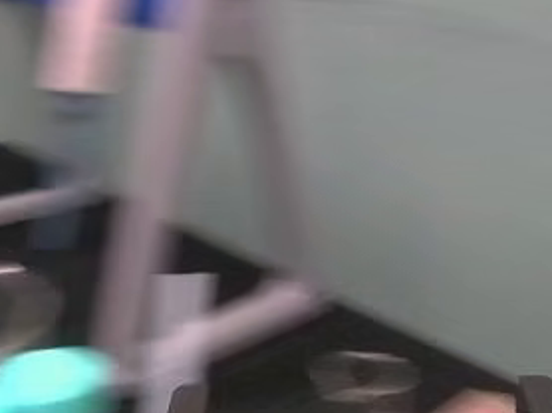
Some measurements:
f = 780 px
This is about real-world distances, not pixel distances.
### Measure the spot at pixel 469,16 to the spot at pixel 358,84, straight line.
About 16.3 cm.

### Which is closer: the spot at pixel 396,334, the spot at pixel 447,163?
The spot at pixel 396,334.

### Tell me: the spot at pixel 469,16 or the spot at pixel 332,145, which is nearer the camera?
The spot at pixel 469,16.

### Taking depth into account, what's the distance between the spot at pixel 396,334 and the spot at pixel 110,378?
About 19.2 cm.

### the spot at pixel 487,334 or the spot at pixel 110,378 nearer to camera
The spot at pixel 110,378.

### So how far away from us is the spot at pixel 358,84 in this picture?
About 86.2 cm.

